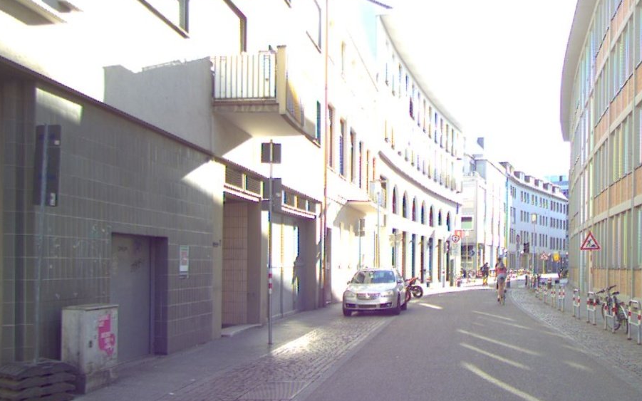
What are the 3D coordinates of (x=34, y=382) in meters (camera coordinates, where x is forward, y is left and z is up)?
(7.64, 3.10, -1.90)

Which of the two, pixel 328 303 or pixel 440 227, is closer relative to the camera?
pixel 328 303

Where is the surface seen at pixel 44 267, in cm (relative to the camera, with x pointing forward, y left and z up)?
(842, 325, -77)

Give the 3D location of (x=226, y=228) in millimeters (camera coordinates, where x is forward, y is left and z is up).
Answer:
(17526, 2317, -671)

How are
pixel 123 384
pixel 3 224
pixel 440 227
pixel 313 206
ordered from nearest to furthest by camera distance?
pixel 3 224 < pixel 123 384 < pixel 313 206 < pixel 440 227

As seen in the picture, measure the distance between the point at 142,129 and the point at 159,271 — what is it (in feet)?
7.65

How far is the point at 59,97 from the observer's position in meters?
8.88

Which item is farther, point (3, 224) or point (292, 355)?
point (292, 355)

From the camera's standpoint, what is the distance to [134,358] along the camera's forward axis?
36.4ft

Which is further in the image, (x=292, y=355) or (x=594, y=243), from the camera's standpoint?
(x=594, y=243)

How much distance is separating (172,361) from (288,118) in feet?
17.7

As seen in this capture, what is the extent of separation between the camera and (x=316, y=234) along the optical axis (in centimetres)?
2399

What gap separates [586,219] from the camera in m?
37.7

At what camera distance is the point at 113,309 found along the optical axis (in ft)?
35.0

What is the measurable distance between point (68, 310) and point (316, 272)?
15630 millimetres

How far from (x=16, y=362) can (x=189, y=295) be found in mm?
4988

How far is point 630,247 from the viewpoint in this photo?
24.5 m

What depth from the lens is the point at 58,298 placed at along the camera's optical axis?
8.64 metres

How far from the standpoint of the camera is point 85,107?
9.48m

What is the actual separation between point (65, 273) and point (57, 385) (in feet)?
4.91

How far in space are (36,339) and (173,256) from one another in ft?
14.0

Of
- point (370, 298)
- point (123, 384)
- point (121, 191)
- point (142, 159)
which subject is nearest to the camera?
point (123, 384)

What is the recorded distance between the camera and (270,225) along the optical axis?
19.6 meters
